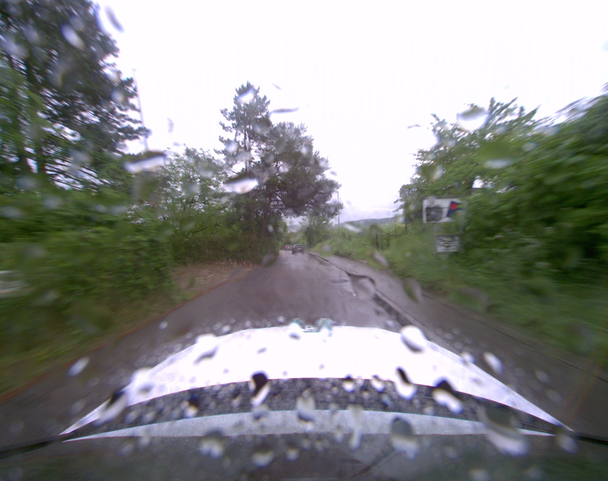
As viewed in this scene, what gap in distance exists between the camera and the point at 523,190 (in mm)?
4542

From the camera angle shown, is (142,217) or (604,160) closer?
(604,160)

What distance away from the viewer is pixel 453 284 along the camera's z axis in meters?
5.08

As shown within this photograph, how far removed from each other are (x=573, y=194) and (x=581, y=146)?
0.95m

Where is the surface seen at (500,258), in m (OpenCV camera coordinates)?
(3.74, 0.36, 4.43)

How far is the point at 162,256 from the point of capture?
559 centimetres

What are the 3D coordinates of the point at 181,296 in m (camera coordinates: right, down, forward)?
(-3.05, 1.35, 5.47)

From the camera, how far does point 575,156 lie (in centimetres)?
408

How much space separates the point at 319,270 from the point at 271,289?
18.1 ft

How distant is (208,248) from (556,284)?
15.6 m

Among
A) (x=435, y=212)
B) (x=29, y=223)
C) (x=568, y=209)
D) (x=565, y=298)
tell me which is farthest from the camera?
(x=435, y=212)

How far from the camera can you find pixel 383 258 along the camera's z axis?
33.6 feet

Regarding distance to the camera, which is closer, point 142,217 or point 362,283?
point 142,217

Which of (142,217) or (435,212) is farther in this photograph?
(435,212)

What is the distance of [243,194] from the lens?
50.8 feet

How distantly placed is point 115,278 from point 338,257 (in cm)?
1675

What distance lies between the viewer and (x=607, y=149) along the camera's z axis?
3.85 m

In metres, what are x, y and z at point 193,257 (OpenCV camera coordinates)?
(-7.29, 1.18, 14.51)

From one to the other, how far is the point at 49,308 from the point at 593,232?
7784mm

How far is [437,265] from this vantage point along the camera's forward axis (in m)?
6.42

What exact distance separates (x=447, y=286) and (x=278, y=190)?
14037 mm

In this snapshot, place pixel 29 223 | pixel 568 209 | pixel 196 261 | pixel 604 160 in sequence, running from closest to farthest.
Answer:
pixel 604 160
pixel 568 209
pixel 29 223
pixel 196 261

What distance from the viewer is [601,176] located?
335 cm
